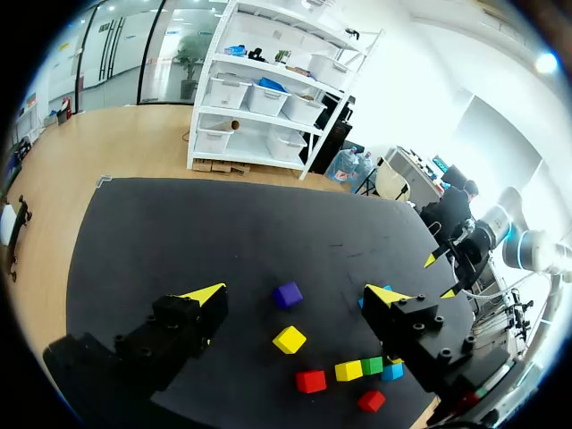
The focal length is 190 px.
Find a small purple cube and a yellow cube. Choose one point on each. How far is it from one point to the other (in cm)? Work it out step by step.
Small purple cube: at (287, 295), depth ≈ 25.8 cm
Yellow cube: at (290, 339), depth ≈ 21.4 cm
Offset across the image ≈ 4.9 cm
Depth offset = 25.8 - 21.4 = 4.4 cm
Distance = √(offset across the image² + depth offset²) = √(4.9² + 4.4²) = 6.6 cm
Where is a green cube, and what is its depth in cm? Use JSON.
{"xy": [372, 365], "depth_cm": 21.5}
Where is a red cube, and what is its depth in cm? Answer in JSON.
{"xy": [308, 380], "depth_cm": 17.8}
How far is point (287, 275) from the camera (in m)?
0.314
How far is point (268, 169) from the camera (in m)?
1.855
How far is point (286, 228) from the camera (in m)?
0.387
